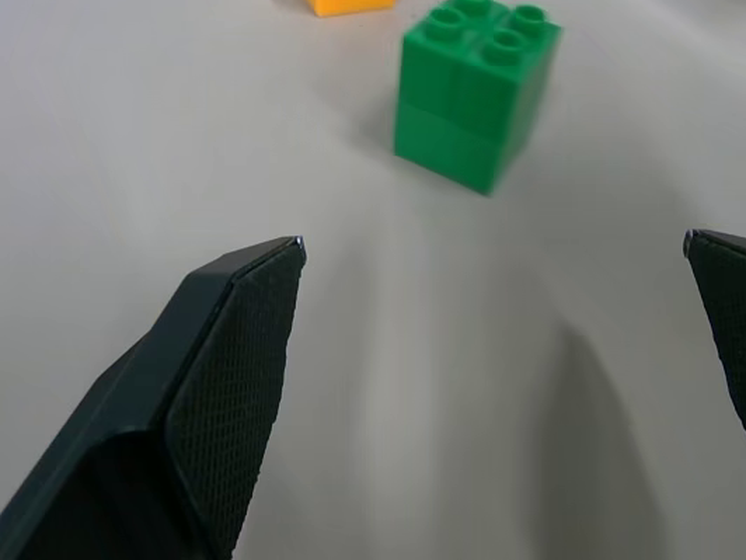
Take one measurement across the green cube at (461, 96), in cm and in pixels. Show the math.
Physical size ≈ 4.9 cm
Edge pixels: (433, 170), (498, 1)
Size in the image = √((498 − 433)² + (170 − 1)²) = 181 px
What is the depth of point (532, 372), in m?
0.120
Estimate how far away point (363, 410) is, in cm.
10.7
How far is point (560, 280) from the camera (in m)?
0.138
